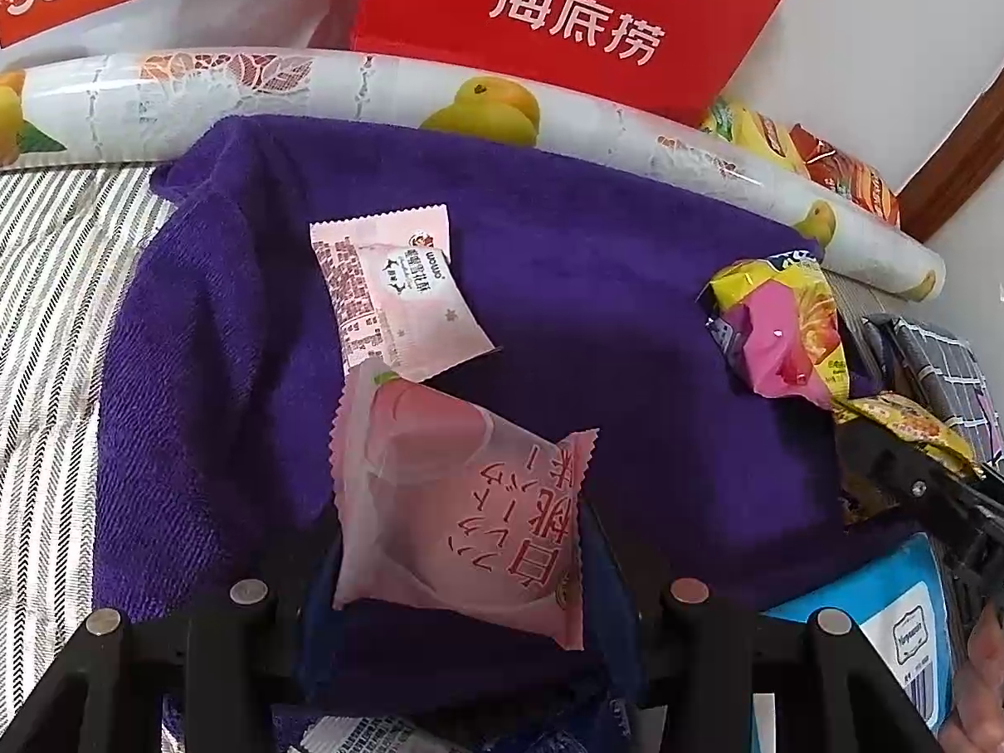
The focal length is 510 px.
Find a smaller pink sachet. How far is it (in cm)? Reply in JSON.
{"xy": [394, 293], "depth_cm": 17.2}
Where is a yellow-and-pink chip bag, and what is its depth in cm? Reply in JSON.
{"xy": [779, 326], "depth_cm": 19.1}
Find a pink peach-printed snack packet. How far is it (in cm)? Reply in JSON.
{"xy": [455, 517], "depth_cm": 9.9}
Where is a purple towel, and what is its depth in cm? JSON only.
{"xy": [609, 286], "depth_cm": 23.3}
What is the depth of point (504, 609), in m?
0.097
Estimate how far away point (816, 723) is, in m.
0.045
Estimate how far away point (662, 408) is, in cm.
20.1
